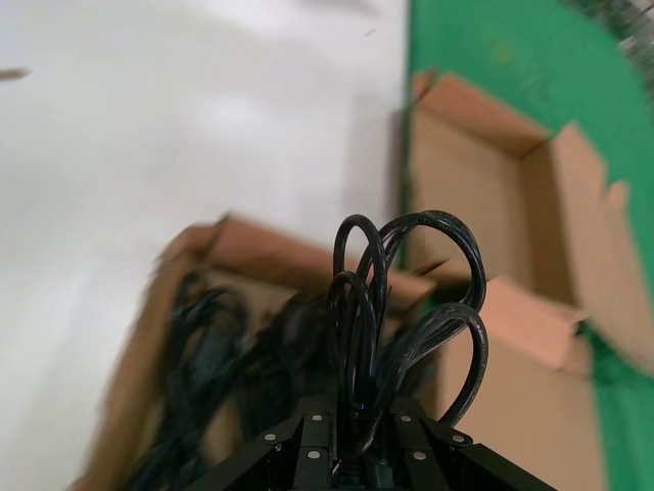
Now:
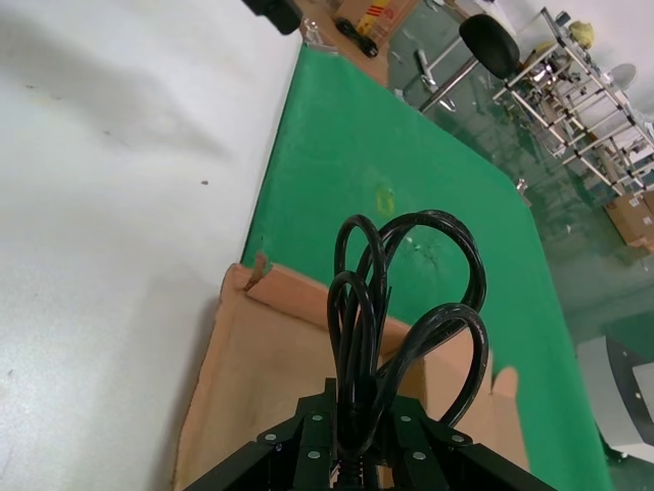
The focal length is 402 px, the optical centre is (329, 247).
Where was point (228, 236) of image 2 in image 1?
[393, 72]
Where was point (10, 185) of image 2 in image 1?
[261, 31]
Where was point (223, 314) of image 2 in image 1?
[413, 107]
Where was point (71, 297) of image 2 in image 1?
[313, 100]
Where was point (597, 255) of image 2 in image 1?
out of view
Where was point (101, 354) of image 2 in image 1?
[339, 135]
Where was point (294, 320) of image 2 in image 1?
[450, 129]
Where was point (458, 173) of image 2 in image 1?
[561, 33]
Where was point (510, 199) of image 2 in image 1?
[613, 59]
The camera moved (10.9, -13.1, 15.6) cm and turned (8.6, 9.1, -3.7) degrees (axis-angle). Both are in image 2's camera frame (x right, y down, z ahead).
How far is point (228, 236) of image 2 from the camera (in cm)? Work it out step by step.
In image 1: (393, 72)
Lens distortion: small
Corrected for the turn = (393, 72) rotated by (-8.6, -9.1, 3.7) degrees = (336, 144)
Shift in x = 336 − 228 = 108 px
Pixels from centre = 336 − 329 = 7 px
Depth = (focal length × move right − pixels from centre × move ahead) / shift = (402 × 10.9 − 7 × 15.6) / 108 = (4381.8 − 109.2) / 108 = 4272.6 / 108 = 39.6 cm
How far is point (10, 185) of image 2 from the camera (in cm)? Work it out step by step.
In image 1: (261, 31)
Lens distortion: small
Corrected for the turn = (261, 31) rotated by (-8.6, -9.1, 3.7) degrees = (212, 92)
Shift in x = 212 − 10 = 202 px
Pixels from centre = 212 − 329 = -117 px
Depth = (focal length × move right − pixels from centre × move ahead) / shift = (402 × 10.9 − (-117) × 15.6) / 202 = (4381.8 − (-1825.2)) / 202 = 6207 / 202 = 30.7 cm
